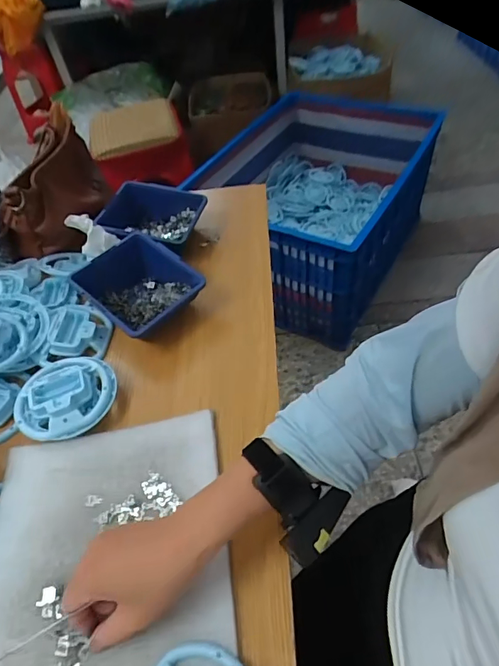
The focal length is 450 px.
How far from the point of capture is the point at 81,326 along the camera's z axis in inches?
22.13

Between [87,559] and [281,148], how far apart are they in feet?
5.148

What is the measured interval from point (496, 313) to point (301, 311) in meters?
1.067

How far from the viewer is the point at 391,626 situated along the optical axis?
390 mm

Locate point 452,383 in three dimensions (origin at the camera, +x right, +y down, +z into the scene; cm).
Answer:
(14.5, 3.6, 31.7)

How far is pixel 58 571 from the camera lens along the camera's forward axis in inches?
15.24

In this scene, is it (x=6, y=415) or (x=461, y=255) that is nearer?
(x=6, y=415)

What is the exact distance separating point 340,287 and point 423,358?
930 millimetres

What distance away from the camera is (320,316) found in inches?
51.02

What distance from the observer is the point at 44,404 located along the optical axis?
18.51 inches

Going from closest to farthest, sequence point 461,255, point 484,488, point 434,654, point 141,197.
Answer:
point 484,488 → point 434,654 → point 141,197 → point 461,255

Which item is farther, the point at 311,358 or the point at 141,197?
the point at 311,358

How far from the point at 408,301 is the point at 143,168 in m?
0.958

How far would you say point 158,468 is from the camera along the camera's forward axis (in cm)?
44.4

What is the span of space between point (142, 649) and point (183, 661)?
3.4 centimetres

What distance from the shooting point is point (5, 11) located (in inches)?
57.59

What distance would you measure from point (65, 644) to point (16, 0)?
69.47 inches

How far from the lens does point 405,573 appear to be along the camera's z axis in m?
0.394

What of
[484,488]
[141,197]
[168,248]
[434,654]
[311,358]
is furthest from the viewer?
[311,358]

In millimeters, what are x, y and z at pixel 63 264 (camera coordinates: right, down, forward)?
(-268, -98, 643)

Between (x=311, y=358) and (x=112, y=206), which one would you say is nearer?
(x=112, y=206)

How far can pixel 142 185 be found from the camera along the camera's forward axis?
2.191 ft

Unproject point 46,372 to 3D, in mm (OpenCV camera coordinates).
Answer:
(-230, 45, 505)
